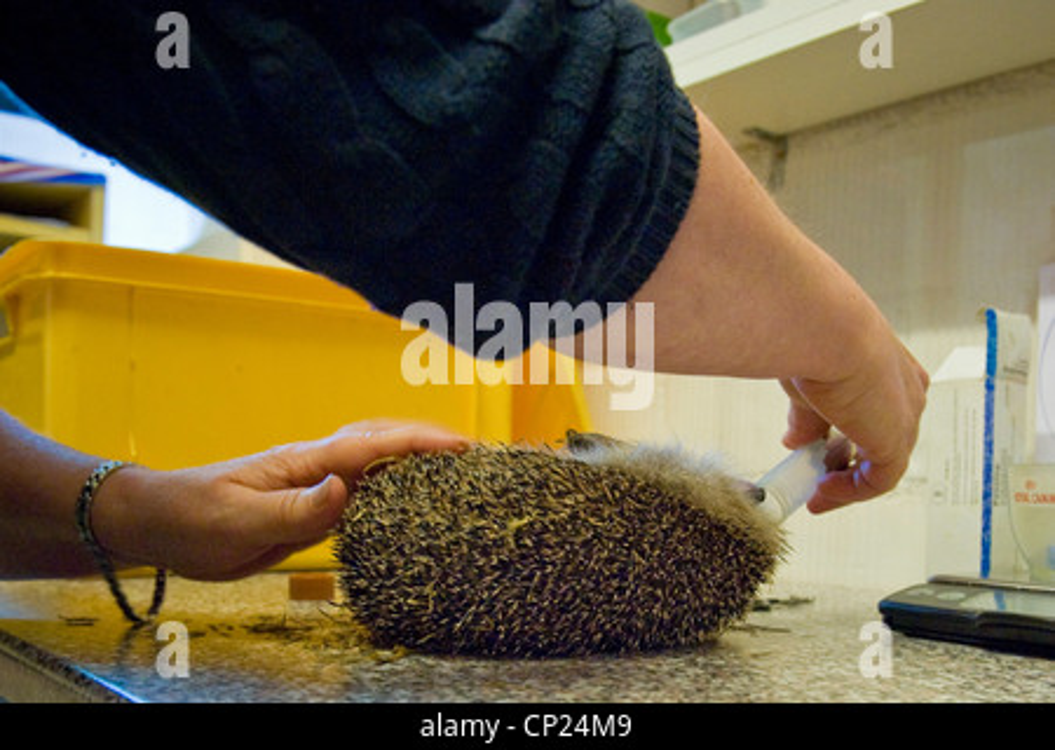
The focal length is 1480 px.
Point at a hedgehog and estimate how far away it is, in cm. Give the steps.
Location: (554, 549)
Endpoints: (338, 554), (784, 544)
Apparent size = sqrt((784 - 338)^2 + (554 - 544)^2) = 446 px
True size ≈ 19.1 cm
Distance from the camera = focal length * true size / apparent size = 1480 * 19.1 / 446 = 63.4 cm
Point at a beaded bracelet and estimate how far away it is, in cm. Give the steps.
Location: (99, 549)
Endpoints: (87, 479), (141, 624)
Apparent size = sqrt((141 - 87)^2 + (624 - 479)^2) = 155 px
True size ≈ 7.5 cm
Distance from the camera = focal length * true size / apparent size = 1480 * 7.5 / 155 = 71.6 cm
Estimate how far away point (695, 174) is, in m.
0.546
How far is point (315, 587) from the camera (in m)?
0.791
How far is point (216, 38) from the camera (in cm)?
49.5
